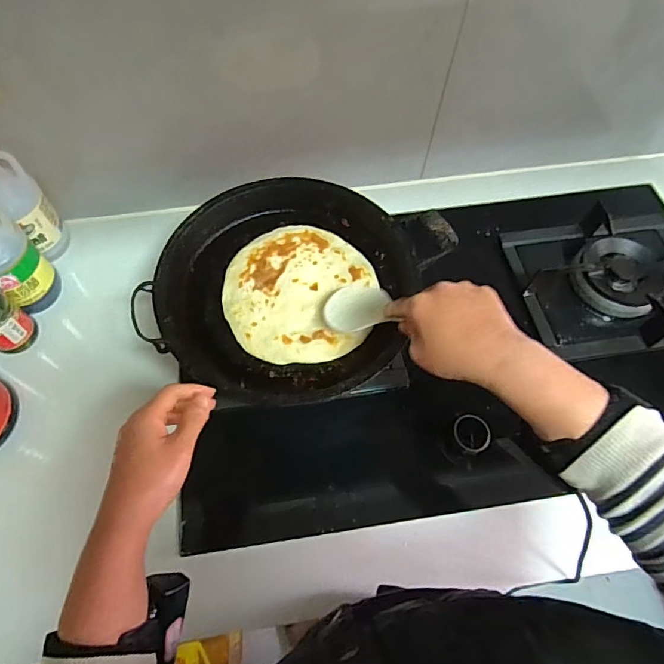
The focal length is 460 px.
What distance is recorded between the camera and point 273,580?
525 mm

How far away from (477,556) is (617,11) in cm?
104.8

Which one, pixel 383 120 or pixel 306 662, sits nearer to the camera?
pixel 306 662

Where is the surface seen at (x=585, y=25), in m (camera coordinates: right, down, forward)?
(0.546, -0.666, 0.985)

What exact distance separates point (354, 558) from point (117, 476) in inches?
12.21

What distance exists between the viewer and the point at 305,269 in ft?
1.941

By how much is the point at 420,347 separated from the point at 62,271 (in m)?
0.597

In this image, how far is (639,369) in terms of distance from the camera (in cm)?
66.1

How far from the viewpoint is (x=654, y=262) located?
65.5 centimetres

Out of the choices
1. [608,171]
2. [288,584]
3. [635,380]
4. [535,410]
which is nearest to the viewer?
[535,410]

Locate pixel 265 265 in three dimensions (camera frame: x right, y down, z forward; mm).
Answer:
(-87, -88, 587)

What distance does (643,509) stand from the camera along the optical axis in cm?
32.2

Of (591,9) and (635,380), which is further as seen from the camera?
(591,9)

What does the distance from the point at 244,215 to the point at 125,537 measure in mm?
430

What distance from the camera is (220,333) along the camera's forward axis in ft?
1.841

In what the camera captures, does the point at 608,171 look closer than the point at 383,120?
No

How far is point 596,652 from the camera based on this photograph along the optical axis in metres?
0.243

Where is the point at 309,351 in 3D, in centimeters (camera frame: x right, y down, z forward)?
(-2.8, 2.1, 54.5)

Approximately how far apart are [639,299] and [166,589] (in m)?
0.677

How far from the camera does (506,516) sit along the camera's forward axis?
56.8 centimetres

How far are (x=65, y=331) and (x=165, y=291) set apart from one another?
0.285 meters

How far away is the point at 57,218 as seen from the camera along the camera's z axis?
0.669 m

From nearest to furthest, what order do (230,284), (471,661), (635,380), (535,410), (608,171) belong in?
(471,661) < (535,410) < (230,284) < (635,380) < (608,171)
